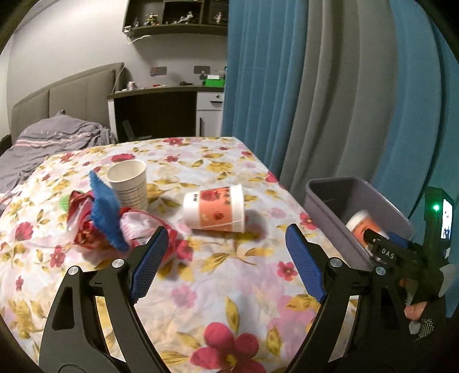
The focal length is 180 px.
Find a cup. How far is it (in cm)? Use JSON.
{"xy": [217, 209], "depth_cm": 22.4}
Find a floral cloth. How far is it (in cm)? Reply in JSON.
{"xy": [228, 302], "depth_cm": 16.4}
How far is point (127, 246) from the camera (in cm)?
18.1
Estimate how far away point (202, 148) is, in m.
0.522
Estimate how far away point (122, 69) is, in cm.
123.7
